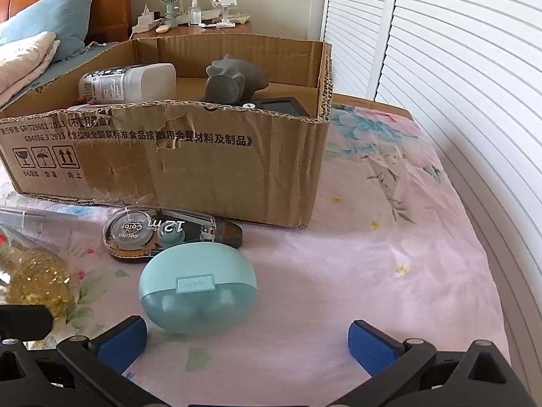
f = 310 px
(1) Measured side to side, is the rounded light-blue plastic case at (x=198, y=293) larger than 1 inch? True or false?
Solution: true
